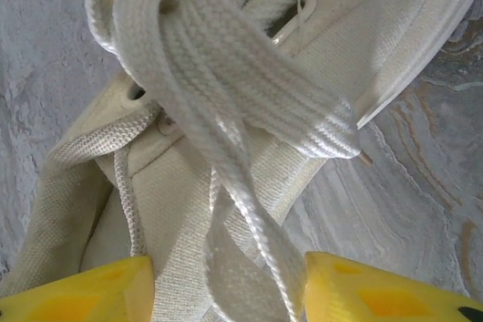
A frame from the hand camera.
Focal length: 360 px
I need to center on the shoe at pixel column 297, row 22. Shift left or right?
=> Right.
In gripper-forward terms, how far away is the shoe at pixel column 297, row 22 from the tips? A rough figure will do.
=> ~3 cm.
